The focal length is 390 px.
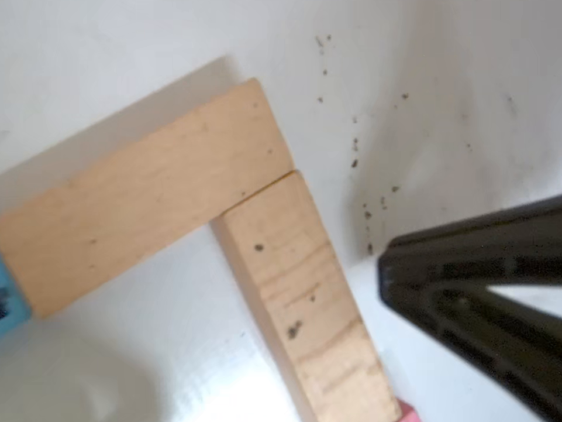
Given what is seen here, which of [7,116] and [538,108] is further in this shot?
[538,108]

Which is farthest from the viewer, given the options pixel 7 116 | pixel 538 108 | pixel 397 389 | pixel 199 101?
pixel 538 108

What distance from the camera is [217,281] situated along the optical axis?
10.6cm

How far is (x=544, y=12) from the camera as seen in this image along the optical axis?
0.519 ft

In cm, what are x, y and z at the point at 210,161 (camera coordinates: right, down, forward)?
(-1.8, -1.1, 9.6)

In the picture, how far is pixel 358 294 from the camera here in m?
0.127

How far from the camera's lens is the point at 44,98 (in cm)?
8.5

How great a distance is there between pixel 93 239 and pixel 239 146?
0.042 m

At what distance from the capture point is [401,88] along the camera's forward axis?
132 mm

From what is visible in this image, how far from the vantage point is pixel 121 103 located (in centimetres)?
9.4

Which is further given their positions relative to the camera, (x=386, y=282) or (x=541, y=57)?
(x=541, y=57)

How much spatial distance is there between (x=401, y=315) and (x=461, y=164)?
50mm

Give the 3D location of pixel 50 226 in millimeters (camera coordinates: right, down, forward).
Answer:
(-51, 3, 78)

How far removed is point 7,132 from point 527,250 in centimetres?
11.6

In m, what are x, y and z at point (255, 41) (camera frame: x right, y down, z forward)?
(-0.008, -0.041, 0.111)

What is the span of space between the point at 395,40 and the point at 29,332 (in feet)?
0.415

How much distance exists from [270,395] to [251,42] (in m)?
0.092

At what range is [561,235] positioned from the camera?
9.5 centimetres

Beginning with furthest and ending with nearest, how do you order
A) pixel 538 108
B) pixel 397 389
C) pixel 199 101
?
pixel 538 108 > pixel 397 389 > pixel 199 101

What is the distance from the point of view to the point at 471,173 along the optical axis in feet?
0.474

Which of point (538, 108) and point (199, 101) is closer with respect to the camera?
point (199, 101)

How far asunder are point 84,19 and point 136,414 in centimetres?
9.4

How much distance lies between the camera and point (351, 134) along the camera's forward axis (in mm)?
125
